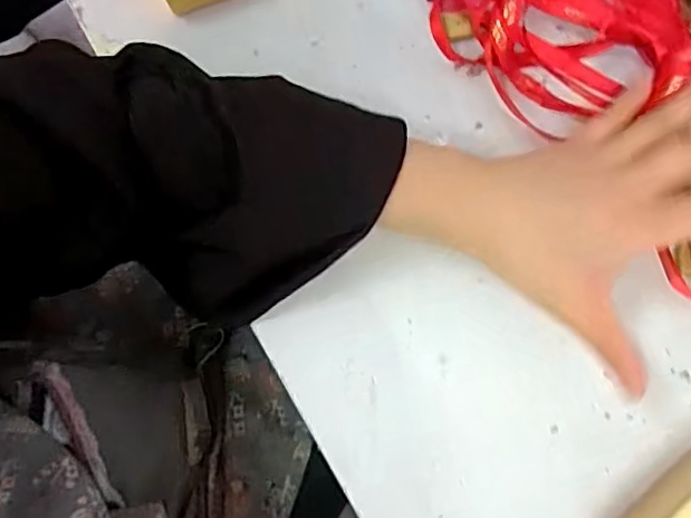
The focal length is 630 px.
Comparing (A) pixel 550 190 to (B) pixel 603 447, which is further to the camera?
(B) pixel 603 447

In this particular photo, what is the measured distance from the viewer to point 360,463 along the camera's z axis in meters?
0.36

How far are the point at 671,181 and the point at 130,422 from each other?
350 millimetres

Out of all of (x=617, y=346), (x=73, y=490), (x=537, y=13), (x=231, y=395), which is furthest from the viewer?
(x=231, y=395)

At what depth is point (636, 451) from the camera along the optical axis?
345 millimetres

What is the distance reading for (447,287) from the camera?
1.181ft

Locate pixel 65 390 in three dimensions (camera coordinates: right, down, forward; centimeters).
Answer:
(-16.9, 7.6, 40.5)

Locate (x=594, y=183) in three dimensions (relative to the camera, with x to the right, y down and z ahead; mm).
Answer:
(124, -39, 311)

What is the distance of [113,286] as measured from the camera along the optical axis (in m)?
0.53

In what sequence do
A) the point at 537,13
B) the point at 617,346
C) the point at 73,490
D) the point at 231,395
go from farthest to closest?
the point at 231,395 > the point at 537,13 > the point at 73,490 > the point at 617,346

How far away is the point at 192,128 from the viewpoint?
1.039 feet

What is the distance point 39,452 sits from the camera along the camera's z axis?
36.7cm

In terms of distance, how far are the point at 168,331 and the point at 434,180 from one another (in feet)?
0.97

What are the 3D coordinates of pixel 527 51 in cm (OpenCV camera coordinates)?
(11.7, -13.4, 38.8)

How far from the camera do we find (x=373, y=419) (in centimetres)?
36.1

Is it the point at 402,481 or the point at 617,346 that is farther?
the point at 402,481

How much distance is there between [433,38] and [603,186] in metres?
0.15

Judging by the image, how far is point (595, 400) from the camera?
0.35 m

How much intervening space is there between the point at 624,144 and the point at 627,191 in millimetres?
33

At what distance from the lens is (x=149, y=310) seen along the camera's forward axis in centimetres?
53.3

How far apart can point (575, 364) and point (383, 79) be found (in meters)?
0.20

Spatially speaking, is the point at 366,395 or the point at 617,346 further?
the point at 366,395

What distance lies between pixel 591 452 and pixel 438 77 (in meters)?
0.23
